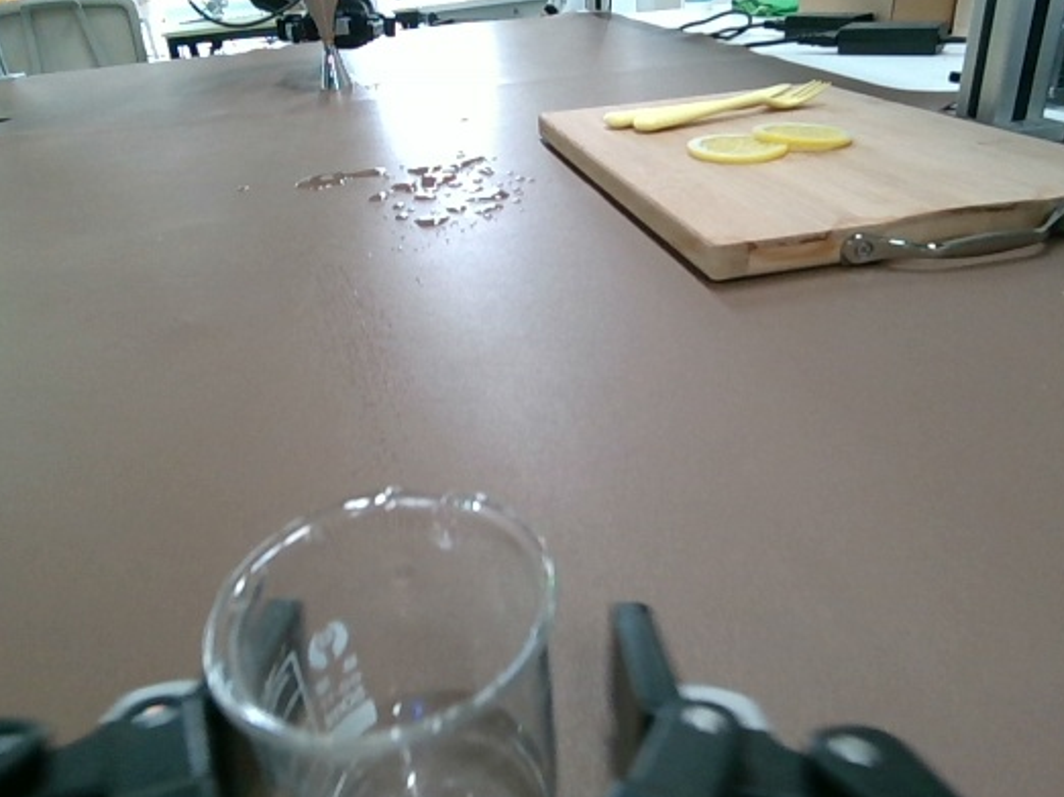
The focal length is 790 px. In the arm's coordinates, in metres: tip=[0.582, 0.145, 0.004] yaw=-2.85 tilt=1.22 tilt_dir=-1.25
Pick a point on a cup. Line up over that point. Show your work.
Cup: at (376, 636)
Where the gripper would land: (458, 637)
Offset right in the picture ≈ -0.015 m
Offset up in the picture ≈ -0.006 m
Picture right, in the arm's axes = (cos(yaw), sin(yaw)) = (cos(-2.85), sin(-2.85)) = (-0.958, -0.287)
Picture up, in the arm's axes = (-sin(yaw), cos(yaw)) = (0.287, -0.958)
Move = offset right · picture right + offset up · picture up = -0.015 · (-0.958, -0.287) + (-0.006) · (0.287, -0.958) = (0.013, 0.010) m
Target = tip + move = (0.582, 0.145) + (0.013, 0.010) = (0.595, 0.155) m
Distance to move = √(0.013² + 0.010²) = 0.016 m
Lined up before moving (within 0.02 m)? 0.016 < 0.02, so yes
